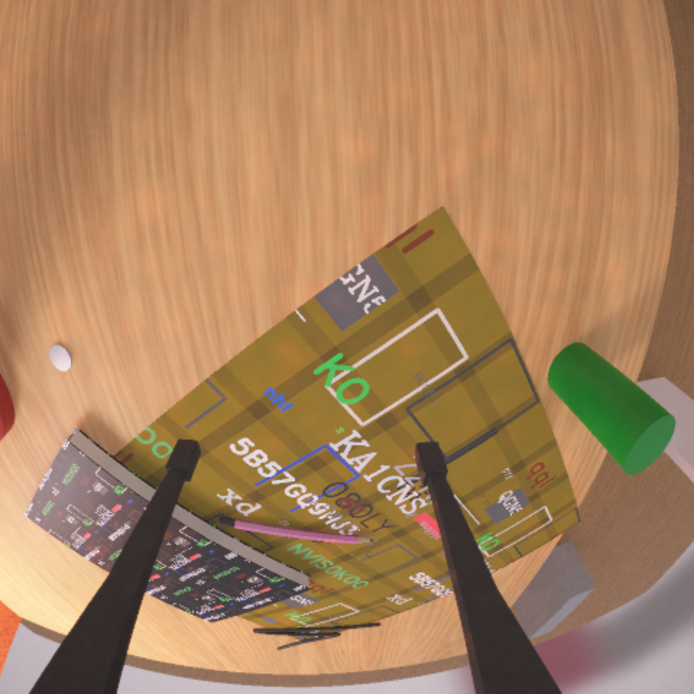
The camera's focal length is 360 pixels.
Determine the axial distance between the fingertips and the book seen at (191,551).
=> 0.050 metres more.
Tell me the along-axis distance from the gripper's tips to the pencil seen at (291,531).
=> 0.065 metres in the pointing direction.
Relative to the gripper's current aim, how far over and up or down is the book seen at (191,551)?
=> You'd go 0.110 metres left and 0.172 metres down.
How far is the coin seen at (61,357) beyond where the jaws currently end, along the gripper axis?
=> 0.065 metres more.
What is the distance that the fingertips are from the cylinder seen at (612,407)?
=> Looks like 0.163 metres.
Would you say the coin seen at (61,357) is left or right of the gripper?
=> The coin seen at (61,357)? left.
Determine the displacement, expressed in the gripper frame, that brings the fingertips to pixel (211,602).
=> Roughly 0.120 metres left, 0.280 metres down and 0.047 metres forward.
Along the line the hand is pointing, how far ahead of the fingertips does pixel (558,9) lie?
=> I'd say 0.085 metres.
